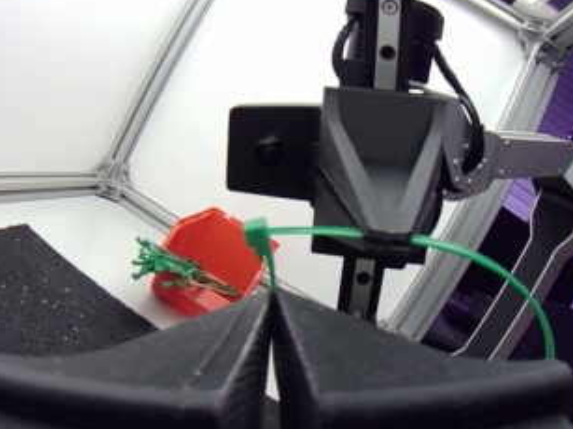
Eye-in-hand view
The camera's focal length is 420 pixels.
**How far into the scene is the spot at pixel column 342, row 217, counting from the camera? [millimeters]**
about 144 millimeters

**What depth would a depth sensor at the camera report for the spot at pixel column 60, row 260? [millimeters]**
about 520 millimeters

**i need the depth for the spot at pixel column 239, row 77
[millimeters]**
about 863 millimeters

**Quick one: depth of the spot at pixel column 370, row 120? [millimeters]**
about 155 millimeters

